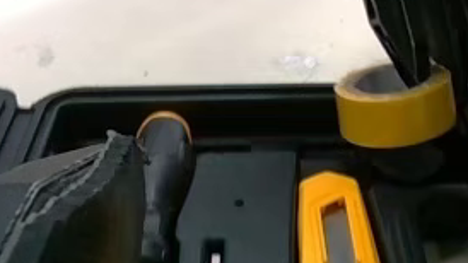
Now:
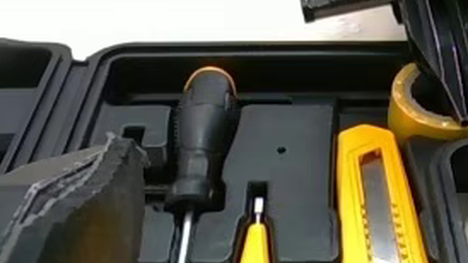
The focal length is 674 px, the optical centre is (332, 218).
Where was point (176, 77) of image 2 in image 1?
[127, 125]
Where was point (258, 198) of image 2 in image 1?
[215, 256]
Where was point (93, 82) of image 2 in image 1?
[38, 131]
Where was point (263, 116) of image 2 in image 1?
[220, 166]
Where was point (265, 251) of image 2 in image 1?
out of view
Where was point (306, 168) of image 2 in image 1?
[265, 223]
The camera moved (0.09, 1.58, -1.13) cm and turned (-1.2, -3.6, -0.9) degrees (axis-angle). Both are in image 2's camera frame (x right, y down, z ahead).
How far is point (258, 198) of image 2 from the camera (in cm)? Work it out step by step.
In image 1: (215, 256)
Lens distortion: small
With the camera's turn undone = (215, 256) rotated by (1.2, 3.6, 0.9) degrees = (258, 240)
Disparity in y = 240 - 198 = 42 px
Pixels from centre = 240 - 218 = 22 px
Depth = (focal length * move down - pixels from centre * move ahead) / disparity = (674 * 1.58 - 22 * (-1.13)) / 42 = (1064.92 - (-24.86)) / 42 = 1089.78 / 42 = 25.9 cm
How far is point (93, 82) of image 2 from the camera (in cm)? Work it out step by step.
In image 1: (38, 131)
Lens distortion: small
With the camera's turn undone = (38, 131) rotated by (1.2, 3.6, 0.9) degrees = (88, 115)
Disparity in y = 115 - 82 = 33 px
Pixels from centre = 115 - 218 = -103 px
Depth = (focal length * move down - pixels from centre * move ahead) / disparity = (674 * 1.58 - (-103) * (-1.13)) / 33 = (1064.92 - 116.39) / 33 = 948.53 / 33 = 28.7 cm
